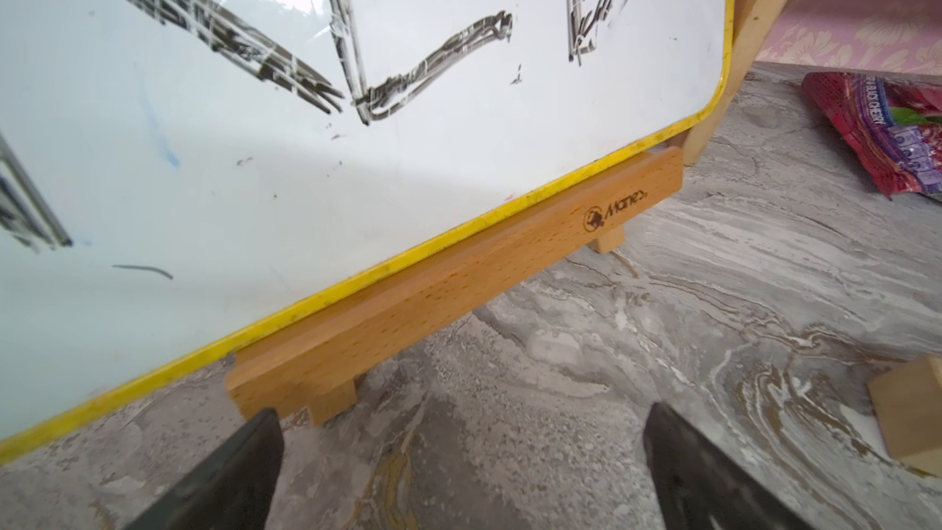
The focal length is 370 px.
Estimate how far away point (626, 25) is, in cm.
16.1
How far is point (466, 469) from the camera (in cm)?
14.0
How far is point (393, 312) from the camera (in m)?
0.117
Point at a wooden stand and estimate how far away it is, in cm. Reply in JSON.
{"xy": [457, 277], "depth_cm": 12.5}
